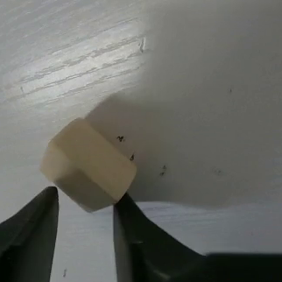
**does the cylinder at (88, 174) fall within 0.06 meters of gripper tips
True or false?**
true

